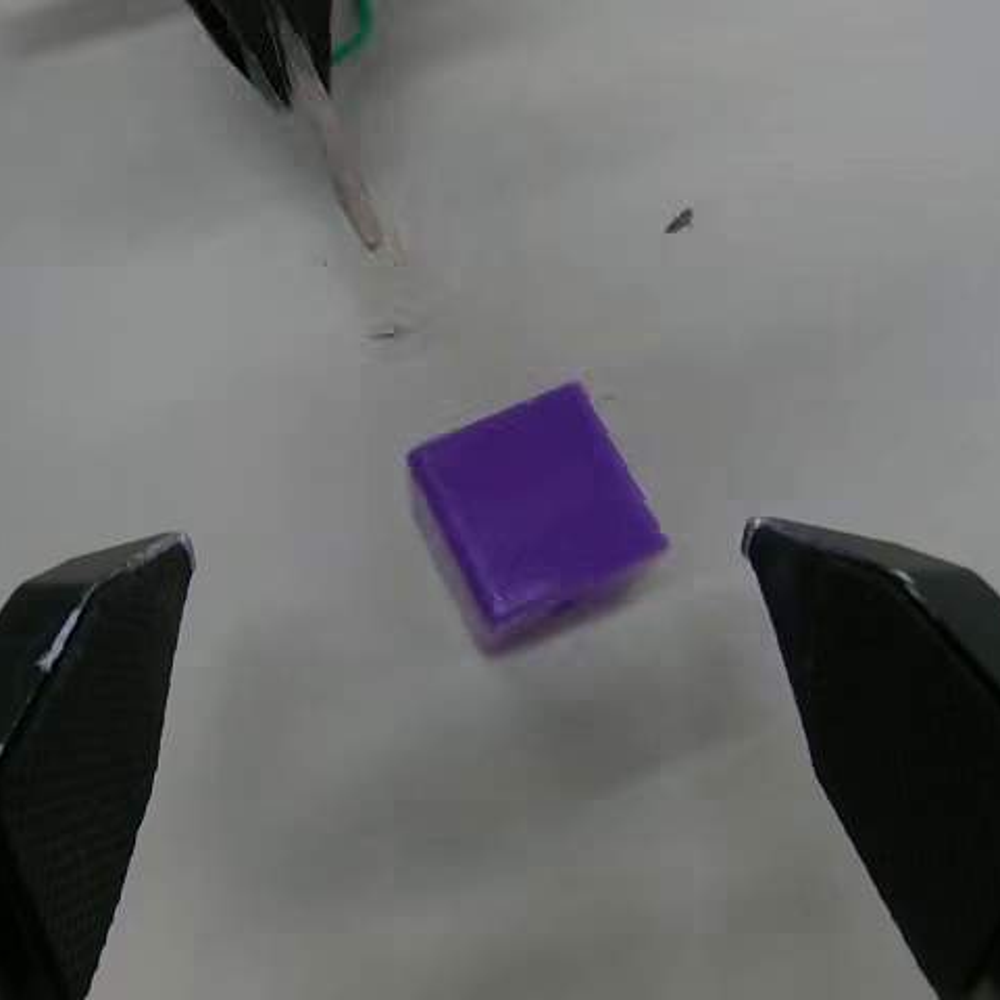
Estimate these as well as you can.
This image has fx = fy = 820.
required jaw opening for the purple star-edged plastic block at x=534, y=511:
3.1 centimetres
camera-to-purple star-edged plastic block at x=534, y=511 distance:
11.9 centimetres
